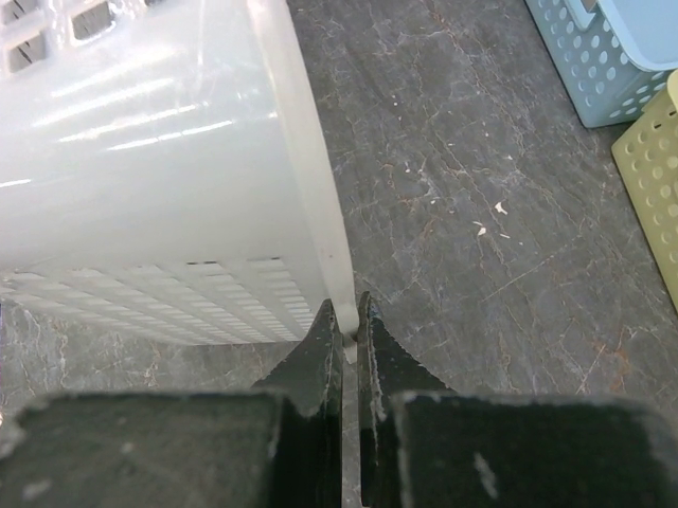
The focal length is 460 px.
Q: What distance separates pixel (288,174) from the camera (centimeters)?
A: 9.0 cm
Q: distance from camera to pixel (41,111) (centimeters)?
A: 8.8 cm
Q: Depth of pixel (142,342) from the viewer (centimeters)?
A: 29.8 cm
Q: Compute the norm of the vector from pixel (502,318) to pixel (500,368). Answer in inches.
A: 1.4 in
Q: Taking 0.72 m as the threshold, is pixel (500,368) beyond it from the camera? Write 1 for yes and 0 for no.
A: 0
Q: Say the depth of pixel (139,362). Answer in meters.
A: 0.294 m
